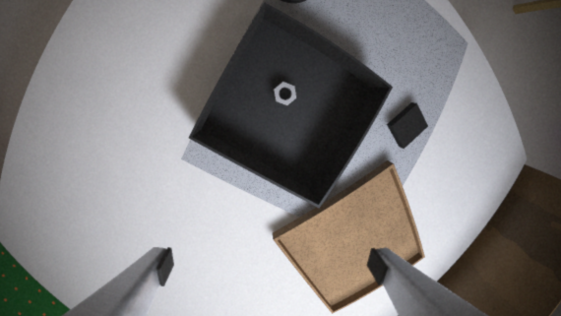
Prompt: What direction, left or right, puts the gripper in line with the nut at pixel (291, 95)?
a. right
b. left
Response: a.

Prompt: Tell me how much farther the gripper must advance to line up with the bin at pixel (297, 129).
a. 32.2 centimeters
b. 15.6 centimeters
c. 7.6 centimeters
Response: a.

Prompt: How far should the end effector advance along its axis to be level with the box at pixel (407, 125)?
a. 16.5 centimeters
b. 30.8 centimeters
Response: b.

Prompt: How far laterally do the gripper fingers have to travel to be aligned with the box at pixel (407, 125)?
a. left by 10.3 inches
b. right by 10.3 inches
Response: b.

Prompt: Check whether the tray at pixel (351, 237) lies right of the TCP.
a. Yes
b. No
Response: a.

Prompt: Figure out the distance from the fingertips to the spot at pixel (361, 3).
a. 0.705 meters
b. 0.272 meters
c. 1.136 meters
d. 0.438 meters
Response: d.

